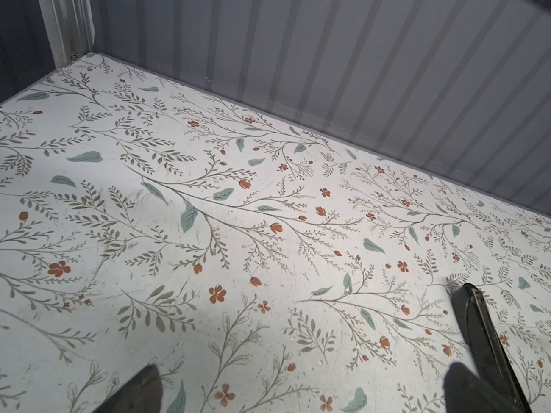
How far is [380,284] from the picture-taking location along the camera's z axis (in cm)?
32.7

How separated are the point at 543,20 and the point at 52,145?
2.204ft

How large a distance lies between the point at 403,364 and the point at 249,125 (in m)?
0.378

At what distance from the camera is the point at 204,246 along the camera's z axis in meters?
0.303

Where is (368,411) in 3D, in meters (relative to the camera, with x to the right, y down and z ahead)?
(0.081, 0.165, 0.233)

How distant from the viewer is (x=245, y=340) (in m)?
0.249

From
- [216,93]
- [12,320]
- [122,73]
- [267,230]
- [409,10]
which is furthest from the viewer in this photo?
[216,93]

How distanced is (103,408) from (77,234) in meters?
0.243

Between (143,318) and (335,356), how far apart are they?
0.559 feet

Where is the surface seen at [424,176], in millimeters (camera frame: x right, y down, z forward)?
(290, -54, 527)

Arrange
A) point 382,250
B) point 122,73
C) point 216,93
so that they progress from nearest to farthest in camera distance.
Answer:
point 382,250
point 122,73
point 216,93

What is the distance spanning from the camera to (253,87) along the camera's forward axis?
20.98 inches

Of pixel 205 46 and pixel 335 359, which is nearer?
pixel 335 359

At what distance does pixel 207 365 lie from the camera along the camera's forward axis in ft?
0.755

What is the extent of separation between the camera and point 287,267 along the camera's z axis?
1.020 ft

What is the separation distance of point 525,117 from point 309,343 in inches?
21.84

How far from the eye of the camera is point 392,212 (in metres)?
0.426

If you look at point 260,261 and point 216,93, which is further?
point 216,93

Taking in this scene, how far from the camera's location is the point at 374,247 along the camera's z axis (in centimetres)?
36.6

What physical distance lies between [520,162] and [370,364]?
1.804ft

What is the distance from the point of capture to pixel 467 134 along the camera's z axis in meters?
0.524

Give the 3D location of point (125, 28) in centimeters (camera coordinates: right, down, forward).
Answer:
(-24.1, -27.0, 50.2)

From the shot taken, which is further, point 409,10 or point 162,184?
point 409,10
